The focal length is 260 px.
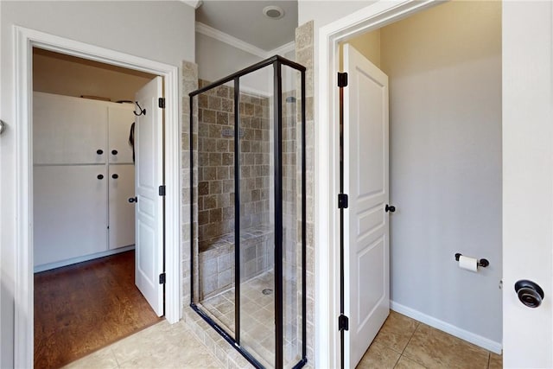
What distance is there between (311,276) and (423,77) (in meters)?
1.73

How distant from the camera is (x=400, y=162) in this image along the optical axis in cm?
215

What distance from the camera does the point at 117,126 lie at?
349 centimetres

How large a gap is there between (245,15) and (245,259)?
84.5 inches

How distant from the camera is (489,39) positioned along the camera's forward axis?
5.53 feet

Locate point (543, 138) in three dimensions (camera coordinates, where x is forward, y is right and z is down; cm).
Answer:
(73, 76, -13)

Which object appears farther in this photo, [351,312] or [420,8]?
[351,312]

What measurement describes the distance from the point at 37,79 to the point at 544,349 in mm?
4938

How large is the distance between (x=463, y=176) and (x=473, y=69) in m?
0.74

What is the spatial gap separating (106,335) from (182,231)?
0.93 metres

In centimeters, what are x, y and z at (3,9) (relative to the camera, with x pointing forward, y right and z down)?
(138, -147, -94)

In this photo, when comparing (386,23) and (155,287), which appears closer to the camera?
(386,23)

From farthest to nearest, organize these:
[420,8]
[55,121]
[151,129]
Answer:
1. [55,121]
2. [151,129]
3. [420,8]

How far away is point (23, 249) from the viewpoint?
4.78 feet

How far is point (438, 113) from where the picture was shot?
1.92 metres

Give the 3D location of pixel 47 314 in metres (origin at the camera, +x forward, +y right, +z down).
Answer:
(2.21, -1.98, 1.12)

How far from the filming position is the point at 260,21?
2432 mm

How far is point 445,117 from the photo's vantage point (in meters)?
1.89

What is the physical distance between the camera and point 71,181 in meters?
3.18

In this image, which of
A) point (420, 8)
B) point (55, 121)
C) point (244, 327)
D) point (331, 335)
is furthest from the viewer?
point (55, 121)

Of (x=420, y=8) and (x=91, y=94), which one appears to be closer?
(x=420, y=8)

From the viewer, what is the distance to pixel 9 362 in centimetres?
142

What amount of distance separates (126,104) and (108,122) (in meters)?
0.36
